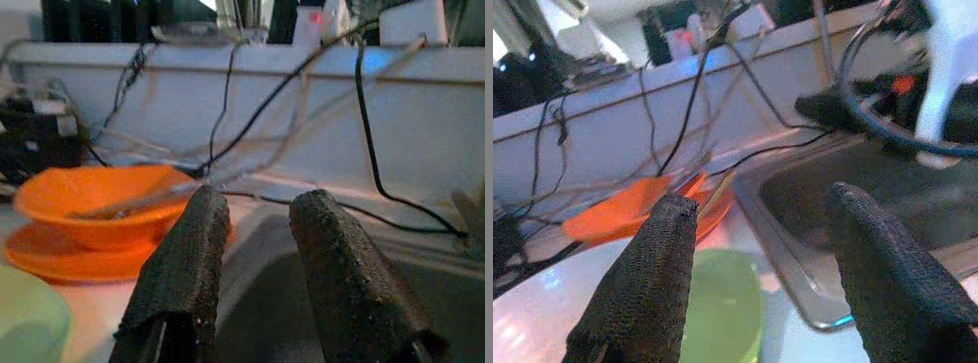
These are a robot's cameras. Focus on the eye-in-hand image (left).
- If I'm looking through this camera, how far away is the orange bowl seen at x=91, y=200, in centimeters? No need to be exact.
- 37 cm.
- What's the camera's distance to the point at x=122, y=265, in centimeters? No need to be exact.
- 29 cm.
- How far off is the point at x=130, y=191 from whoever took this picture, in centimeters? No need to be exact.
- 40 cm.
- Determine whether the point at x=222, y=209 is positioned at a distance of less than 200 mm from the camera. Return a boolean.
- True
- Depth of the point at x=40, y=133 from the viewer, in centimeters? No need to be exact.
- 53 cm.
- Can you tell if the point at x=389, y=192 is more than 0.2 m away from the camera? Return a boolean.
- True
